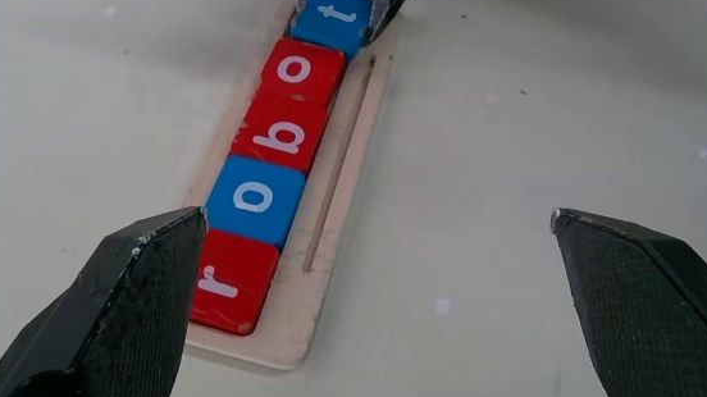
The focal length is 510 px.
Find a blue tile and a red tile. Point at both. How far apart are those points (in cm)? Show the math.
Blue tile: pixel (254, 199), depth: about 18.2 cm
Red tile: pixel (279, 133), depth: about 19.6 cm
Gap in the image plane: about 2.6 cm
Depth gap = 19.6 - 18.2 = 1.4 cm
Total distance = sqrt(gap in the image plane^2 + depth gap^2) = sqrt(2.6^2 + 1.4^2) = 3.0 cm
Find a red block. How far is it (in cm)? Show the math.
Position in the image: (237, 265)
Edge pixels: (220, 328), (245, 238)
Apparent size = sqrt((245 - 220)^2 + (328 - 238)^2) = 93 px
Real size: about 3.1 cm
Depth = focal length * real size / apparent size = 510 * 3.1 / 93 = 17.0 cm
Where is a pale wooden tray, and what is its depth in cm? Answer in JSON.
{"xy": [279, 342], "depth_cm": 16.1}
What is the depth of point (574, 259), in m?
0.094
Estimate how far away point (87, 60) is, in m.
0.227
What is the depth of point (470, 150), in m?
0.204
